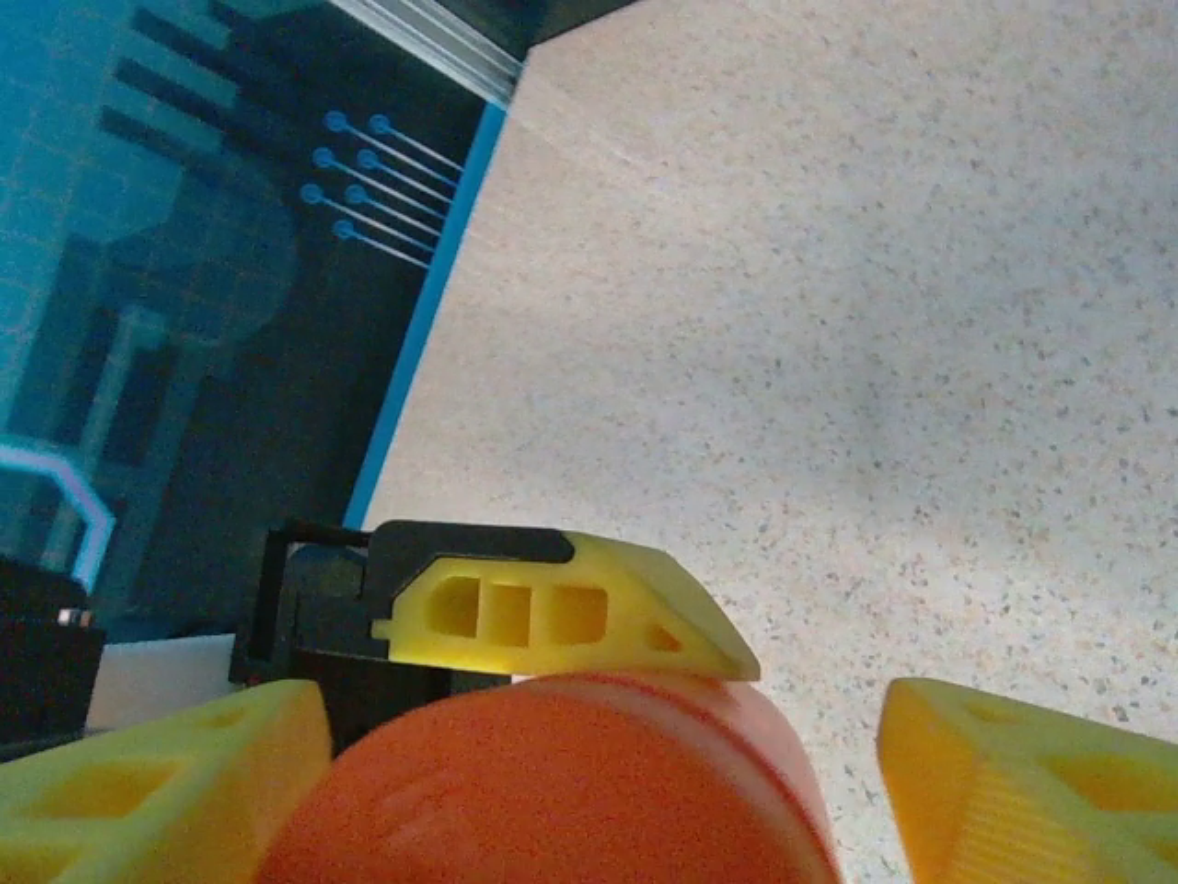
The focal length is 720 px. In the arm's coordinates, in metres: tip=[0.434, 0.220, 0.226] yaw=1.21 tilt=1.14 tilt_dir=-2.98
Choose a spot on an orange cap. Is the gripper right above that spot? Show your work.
Orange cap: at (565, 778)
Where the gripper would land: (1110, 757)
Offset right in the picture: about 0.027 m (as if seen from straight overhead; perspective puts the point's pixel left of the landing spot)
Offset up in the picture: about -0.008 m
Picture right, in the arm's axes = (cos(yaw), sin(yaw)) = (cos(1.21), sin(1.21)) = (0.353, 0.936)
Picture up, in the arm's axes = (-sin(yaw), cos(yaw)) = (-0.936, 0.353)
Move = offset right * picture right + offset up * picture up = 0.027 * (0.353, 0.936) + (-0.008) * (-0.936, 0.353) = (0.017, 0.022) m
New position = tip + move = (0.434, 0.220) + (0.017, 0.022) = (0.451, 0.242) m
Length of the move = sqrt(0.017^2 + 0.022^2) = 0.028 m
Lined up (within 0.02 m)? 0.028 >= 0.02, so no
